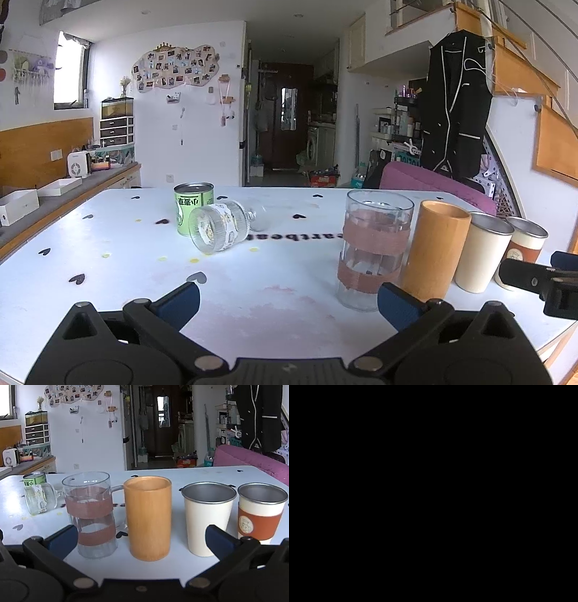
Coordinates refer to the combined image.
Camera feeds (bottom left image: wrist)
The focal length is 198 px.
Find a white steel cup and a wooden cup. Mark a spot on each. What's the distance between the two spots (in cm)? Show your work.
White steel cup: at (208, 517), depth ≈ 25.6 cm
Wooden cup: at (148, 517), depth ≈ 26.6 cm
Difference across the image ≈ 8.1 cm
Depth difference = 26.6 - 25.6 = 1.0 cm
Straight-line distance = sqrt(difference across the image^2 + depth difference^2) = sqrt(8.1^2 + 1.0^2) = 8.2 cm
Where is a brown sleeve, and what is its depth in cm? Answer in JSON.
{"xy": [264, 525], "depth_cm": 23.8}
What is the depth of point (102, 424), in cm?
263.0
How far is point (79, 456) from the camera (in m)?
2.767
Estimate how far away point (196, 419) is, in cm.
259.2
